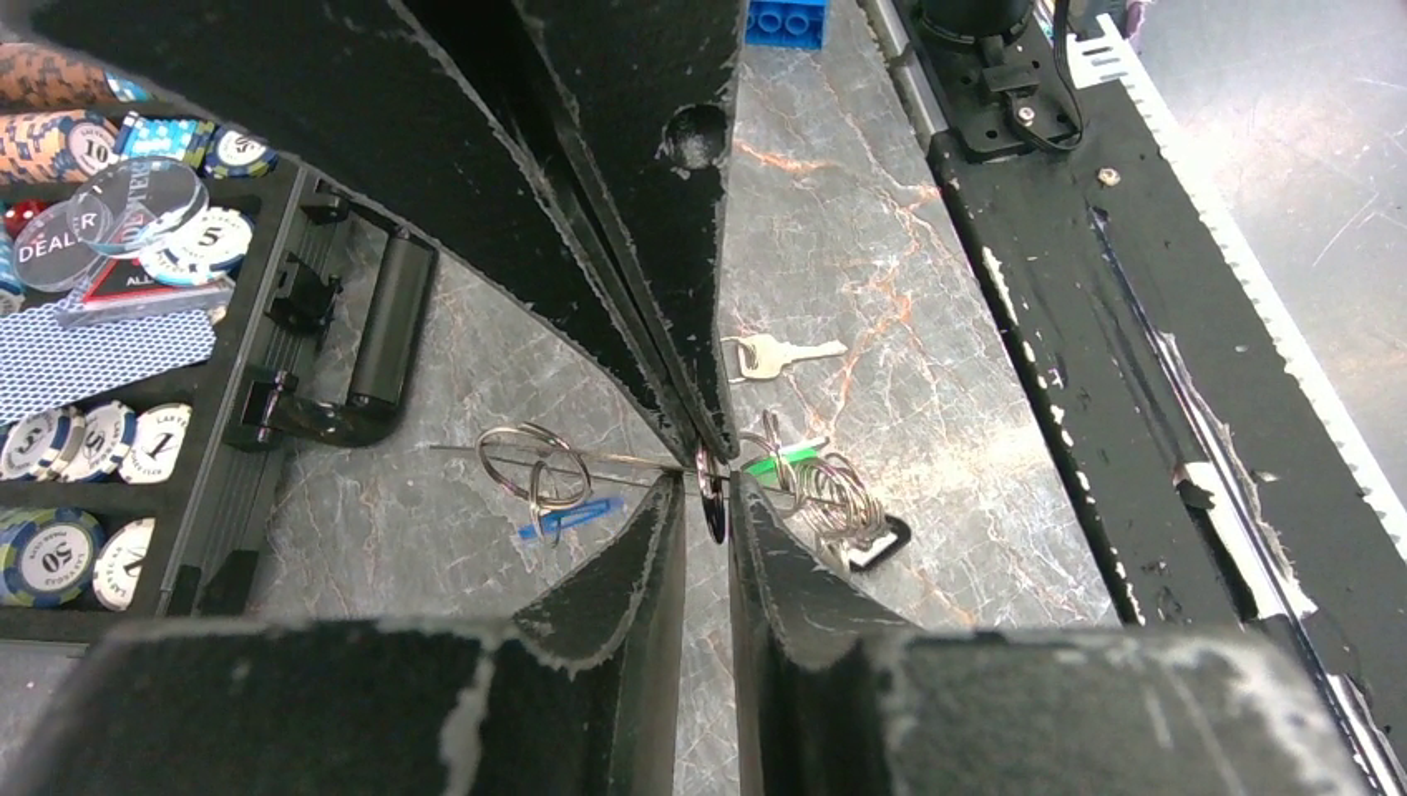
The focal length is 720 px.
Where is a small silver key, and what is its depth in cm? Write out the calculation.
Pixel: (764, 355)
Endpoints: (738, 359), (847, 346)
Apparent size = √((847 - 738)² + (359 - 346)²) = 110 px
Real size ≈ 5.5 cm
Distance from the camera = focal length × real size / apparent size = 720 × 5.5 / 110 = 36.0 cm
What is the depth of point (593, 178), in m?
0.08
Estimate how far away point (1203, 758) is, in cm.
3.0
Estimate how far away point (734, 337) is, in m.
0.36
